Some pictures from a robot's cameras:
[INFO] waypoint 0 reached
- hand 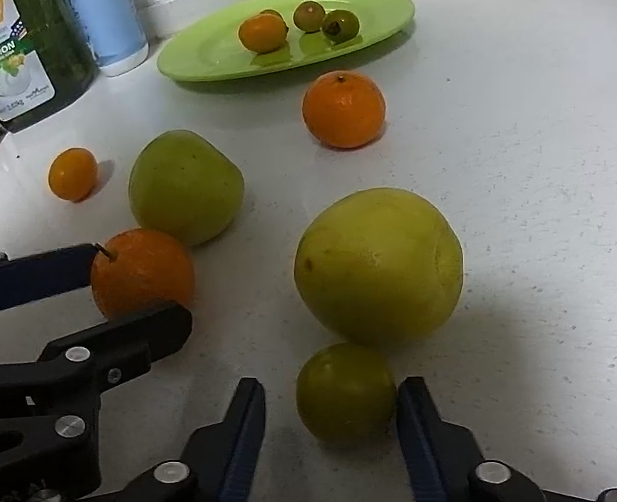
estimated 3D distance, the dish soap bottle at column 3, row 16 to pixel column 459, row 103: 40.1 cm
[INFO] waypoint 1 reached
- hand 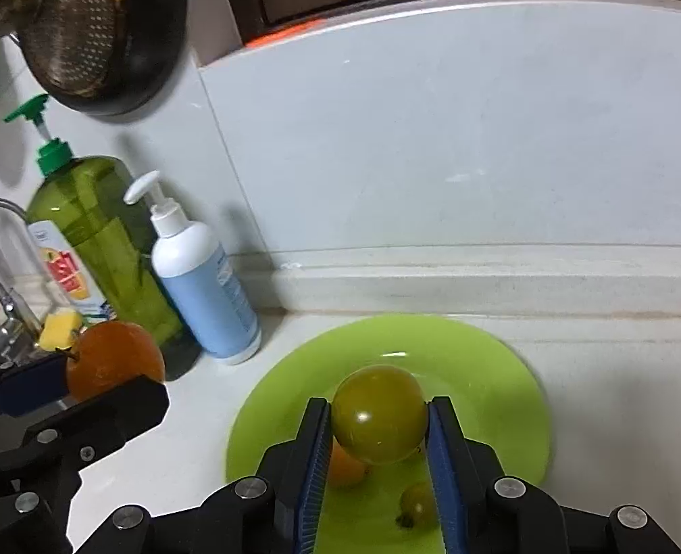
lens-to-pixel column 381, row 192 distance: 32.5 cm
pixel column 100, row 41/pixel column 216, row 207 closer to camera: Pixel column 100, row 41
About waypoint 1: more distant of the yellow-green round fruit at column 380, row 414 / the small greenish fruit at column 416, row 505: The small greenish fruit
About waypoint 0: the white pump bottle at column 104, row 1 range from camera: 34.4 cm
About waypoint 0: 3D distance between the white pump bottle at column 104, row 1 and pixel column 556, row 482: 47.8 cm
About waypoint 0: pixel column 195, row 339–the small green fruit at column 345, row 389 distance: 7.3 cm
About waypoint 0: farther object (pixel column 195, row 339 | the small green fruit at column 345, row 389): Pixel column 195, row 339
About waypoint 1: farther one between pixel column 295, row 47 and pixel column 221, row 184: Pixel column 221, row 184
